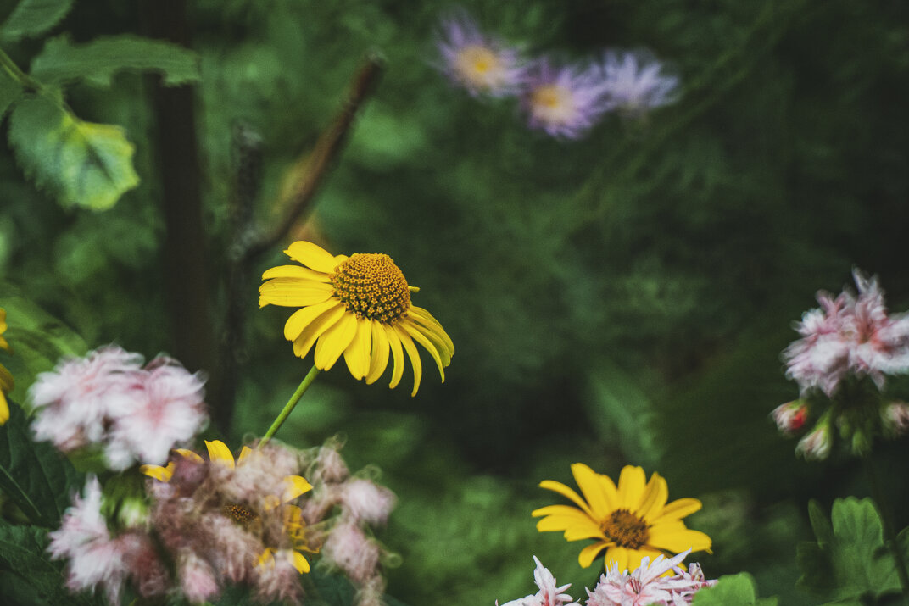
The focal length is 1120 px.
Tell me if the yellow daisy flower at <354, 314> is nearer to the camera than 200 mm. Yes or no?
No.

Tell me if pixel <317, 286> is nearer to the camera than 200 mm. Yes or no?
No.

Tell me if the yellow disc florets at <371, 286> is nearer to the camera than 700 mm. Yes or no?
Yes.

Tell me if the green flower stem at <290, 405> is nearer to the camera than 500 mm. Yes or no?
Yes.

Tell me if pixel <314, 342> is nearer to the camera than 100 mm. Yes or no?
No.

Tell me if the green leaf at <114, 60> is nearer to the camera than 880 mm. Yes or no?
Yes.

